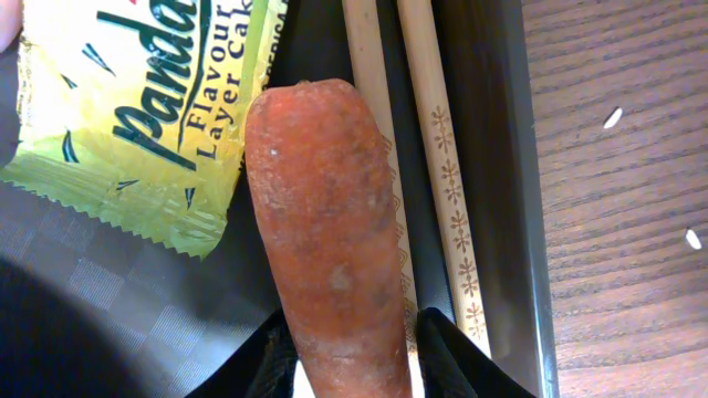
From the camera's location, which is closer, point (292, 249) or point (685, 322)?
point (292, 249)

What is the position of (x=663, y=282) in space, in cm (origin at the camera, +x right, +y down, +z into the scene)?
(9.0, 2.4, 10.4)

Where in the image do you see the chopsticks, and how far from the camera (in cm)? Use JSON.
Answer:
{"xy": [426, 133], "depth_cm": 8.4}

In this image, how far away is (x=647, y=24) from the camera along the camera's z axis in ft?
0.290

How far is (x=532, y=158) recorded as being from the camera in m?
0.090

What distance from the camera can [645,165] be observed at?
0.315 feet

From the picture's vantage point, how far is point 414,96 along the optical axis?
87 millimetres

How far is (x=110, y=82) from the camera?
7.7 centimetres

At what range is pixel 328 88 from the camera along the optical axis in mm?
65

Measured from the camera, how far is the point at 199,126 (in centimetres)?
7.7

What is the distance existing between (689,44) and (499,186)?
0.060 metres

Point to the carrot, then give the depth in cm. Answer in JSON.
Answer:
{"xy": [326, 221], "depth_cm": 6.3}

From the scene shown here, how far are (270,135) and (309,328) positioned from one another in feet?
0.126

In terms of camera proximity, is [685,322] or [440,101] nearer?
[440,101]

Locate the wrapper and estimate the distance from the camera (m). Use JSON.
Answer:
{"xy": [133, 105], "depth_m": 0.078}

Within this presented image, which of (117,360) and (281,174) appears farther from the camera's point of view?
(117,360)

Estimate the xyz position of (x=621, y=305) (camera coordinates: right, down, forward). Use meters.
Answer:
(0.078, 0.031, 0.105)

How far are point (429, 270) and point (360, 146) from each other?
1.87 inches

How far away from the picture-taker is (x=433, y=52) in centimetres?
7.9
